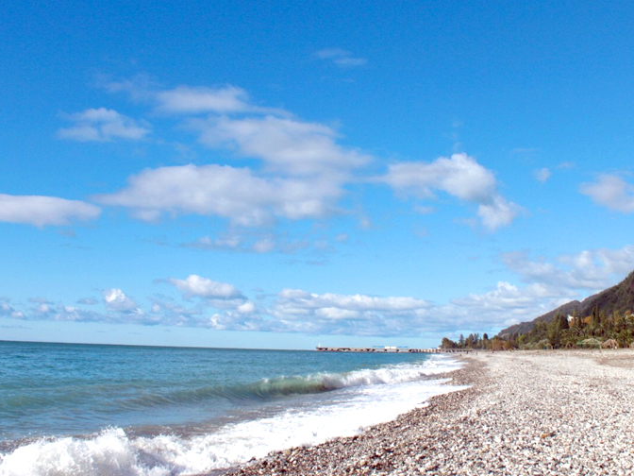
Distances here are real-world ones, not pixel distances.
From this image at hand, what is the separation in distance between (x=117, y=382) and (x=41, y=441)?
922 inches

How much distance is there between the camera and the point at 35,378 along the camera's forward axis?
38.8 meters

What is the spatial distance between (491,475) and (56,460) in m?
8.69

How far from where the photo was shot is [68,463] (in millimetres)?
11800

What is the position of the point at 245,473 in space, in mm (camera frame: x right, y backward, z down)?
(-1371, -11028, 4572)

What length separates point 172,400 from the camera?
2638 cm

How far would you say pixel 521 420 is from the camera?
14817 mm

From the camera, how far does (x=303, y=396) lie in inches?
1226

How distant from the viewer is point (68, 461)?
11848 mm

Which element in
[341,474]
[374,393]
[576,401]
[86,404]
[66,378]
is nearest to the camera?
[341,474]

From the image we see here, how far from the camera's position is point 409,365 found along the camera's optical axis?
78.2 m

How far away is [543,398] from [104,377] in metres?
32.6

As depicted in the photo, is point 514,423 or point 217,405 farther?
point 217,405

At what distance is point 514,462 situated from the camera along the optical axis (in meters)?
9.73

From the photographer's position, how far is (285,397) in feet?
101

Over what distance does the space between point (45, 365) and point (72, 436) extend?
49467mm

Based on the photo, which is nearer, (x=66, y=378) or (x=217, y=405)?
(x=217, y=405)

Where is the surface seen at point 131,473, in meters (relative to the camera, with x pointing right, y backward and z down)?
(-3.79, -11.79, 4.83)

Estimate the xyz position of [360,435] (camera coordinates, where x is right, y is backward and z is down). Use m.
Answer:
(1.14, -14.46, 5.09)

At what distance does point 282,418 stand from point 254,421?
3.42 ft

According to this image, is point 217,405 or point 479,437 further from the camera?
point 217,405

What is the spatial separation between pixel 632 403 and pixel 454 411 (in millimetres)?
5595

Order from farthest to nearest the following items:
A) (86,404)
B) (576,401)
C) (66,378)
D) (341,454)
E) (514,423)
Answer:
(66,378), (86,404), (576,401), (514,423), (341,454)
